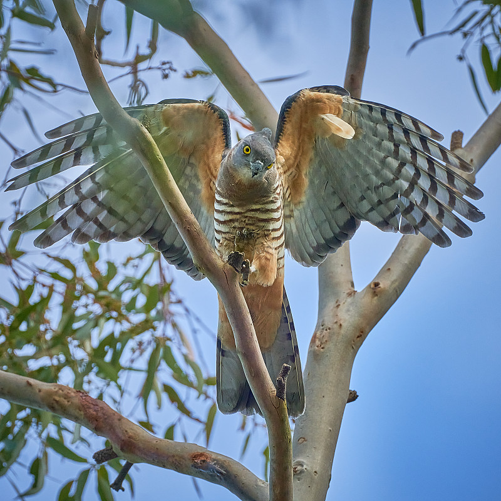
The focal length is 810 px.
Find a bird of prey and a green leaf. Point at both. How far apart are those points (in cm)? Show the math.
Bird of prey: pixel (256, 198), depth ≈ 122.7 cm
Green leaf: pixel (151, 373), depth ≈ 142.8 cm
Gap in the image plane ≈ 34.7 cm
Depth gap = 142.8 − 122.7 = 20.1 cm
Total distance = √(gap in the image plane² + depth gap²) = √(34.7² + 20.1²) = 40.1 cm
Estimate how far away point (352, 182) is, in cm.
130.7
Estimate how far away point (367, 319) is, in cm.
127.6
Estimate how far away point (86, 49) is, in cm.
84.0
